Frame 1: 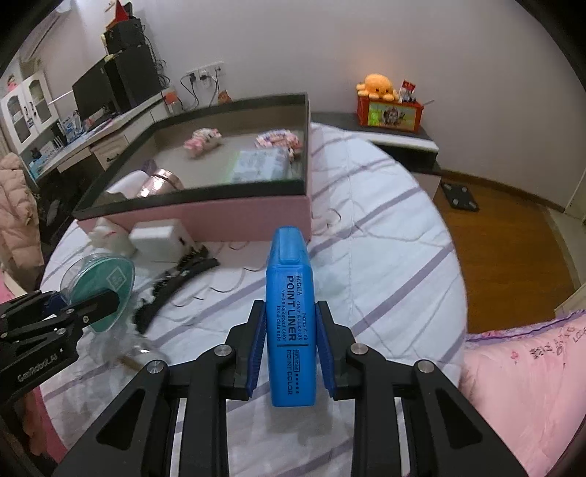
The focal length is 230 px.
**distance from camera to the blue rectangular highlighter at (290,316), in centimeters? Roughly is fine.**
Estimated at 10 centimetres.

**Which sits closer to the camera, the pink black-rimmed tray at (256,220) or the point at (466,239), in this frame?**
The pink black-rimmed tray at (256,220) is the nearer one.

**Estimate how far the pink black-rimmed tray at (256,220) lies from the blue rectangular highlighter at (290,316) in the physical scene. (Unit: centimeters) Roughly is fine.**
It's about 9 centimetres.

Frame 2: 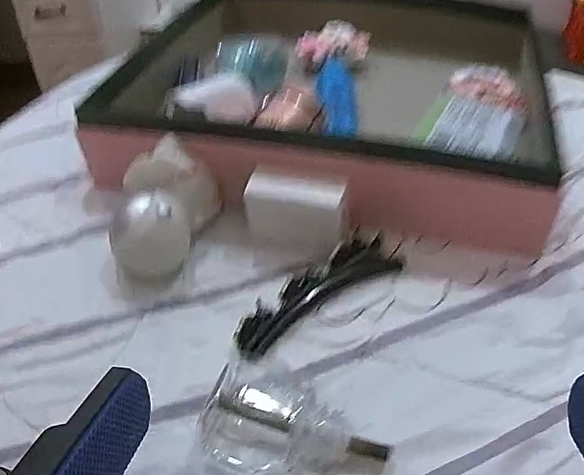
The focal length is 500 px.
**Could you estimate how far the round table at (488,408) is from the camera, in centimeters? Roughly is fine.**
That's 19 centimetres.

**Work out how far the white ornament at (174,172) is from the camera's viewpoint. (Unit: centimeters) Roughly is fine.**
Its depth is about 25 centimetres.

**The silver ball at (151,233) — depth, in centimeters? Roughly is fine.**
23 centimetres or so.

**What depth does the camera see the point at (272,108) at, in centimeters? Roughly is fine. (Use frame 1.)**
29 centimetres.

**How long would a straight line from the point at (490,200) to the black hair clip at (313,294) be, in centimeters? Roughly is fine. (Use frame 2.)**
Straight line: 10 centimetres.

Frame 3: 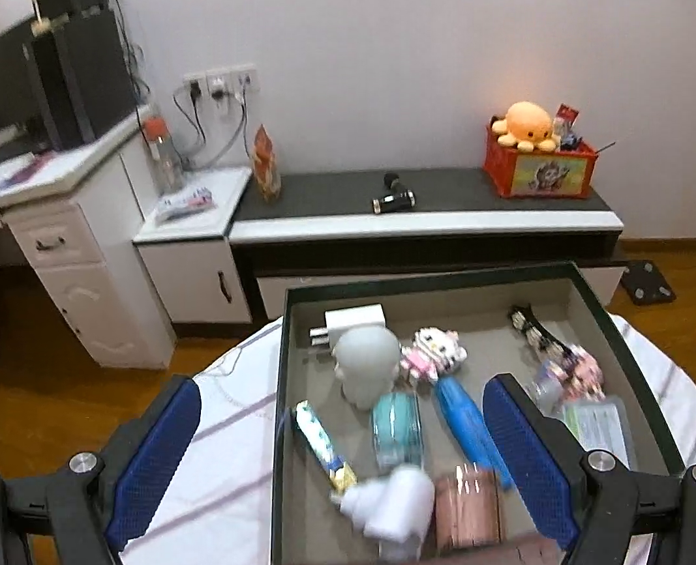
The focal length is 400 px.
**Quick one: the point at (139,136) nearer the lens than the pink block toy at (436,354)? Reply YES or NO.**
NO

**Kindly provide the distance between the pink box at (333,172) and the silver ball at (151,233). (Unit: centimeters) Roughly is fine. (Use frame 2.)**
I get 9 centimetres.

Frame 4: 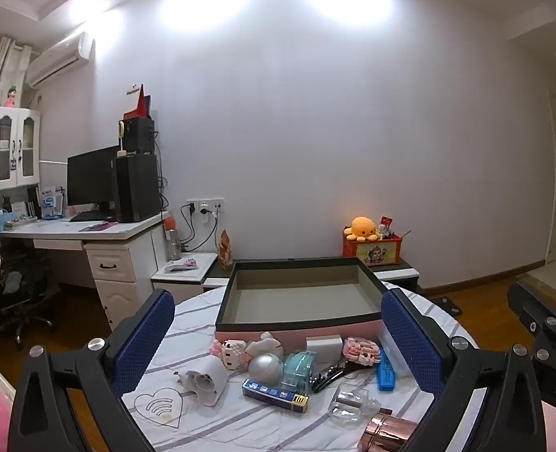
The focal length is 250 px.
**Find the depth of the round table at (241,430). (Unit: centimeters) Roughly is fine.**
Estimated at 20 centimetres.

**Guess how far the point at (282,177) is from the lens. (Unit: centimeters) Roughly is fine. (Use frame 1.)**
Looks like 18 centimetres.

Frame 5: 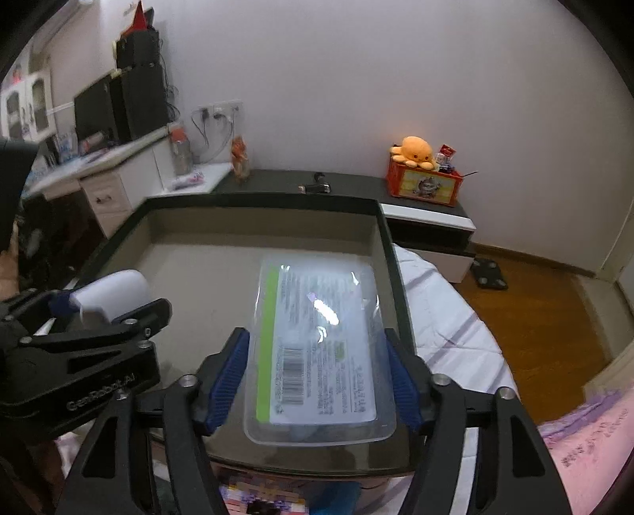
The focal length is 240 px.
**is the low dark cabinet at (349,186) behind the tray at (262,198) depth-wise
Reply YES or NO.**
YES

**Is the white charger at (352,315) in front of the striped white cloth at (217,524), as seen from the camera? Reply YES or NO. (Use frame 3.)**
NO

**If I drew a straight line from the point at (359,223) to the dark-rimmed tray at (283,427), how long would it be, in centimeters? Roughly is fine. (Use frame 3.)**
That's roughly 84 centimetres.

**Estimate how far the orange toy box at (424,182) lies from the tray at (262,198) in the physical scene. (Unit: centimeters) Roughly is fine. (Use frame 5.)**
I get 93 centimetres.

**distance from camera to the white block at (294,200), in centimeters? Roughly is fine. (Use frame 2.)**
The depth is 24 centimetres.

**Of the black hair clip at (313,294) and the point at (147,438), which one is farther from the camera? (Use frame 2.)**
I'd go with the black hair clip at (313,294).

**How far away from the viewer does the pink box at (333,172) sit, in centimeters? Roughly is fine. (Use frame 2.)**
It's 25 centimetres away.

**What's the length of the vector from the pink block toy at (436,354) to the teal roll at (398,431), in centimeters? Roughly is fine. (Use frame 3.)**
Approximately 9 centimetres.

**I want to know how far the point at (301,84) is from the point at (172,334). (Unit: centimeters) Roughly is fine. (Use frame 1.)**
About 129 centimetres, straight-line.

